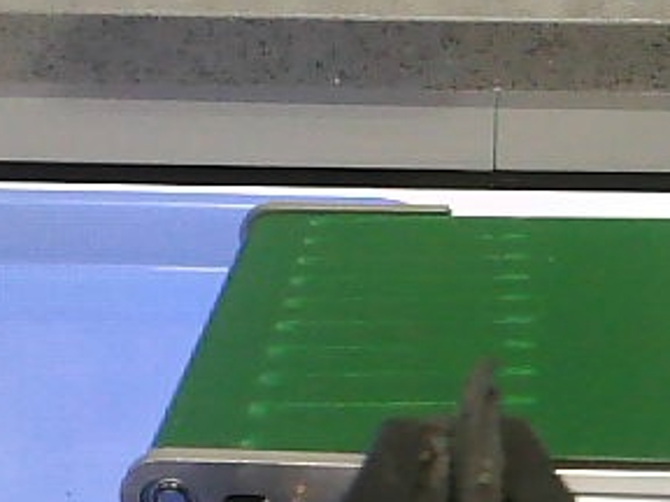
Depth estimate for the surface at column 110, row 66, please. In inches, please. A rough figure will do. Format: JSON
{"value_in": 24}

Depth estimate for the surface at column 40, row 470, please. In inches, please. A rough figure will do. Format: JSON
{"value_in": 16}

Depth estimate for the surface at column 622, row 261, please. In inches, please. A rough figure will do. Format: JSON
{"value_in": 16}

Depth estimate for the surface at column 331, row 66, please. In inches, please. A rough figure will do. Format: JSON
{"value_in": 24}

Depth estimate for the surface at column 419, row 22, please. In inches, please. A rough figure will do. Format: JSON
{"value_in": 23}

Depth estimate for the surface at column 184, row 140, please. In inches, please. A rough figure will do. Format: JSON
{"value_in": 25}

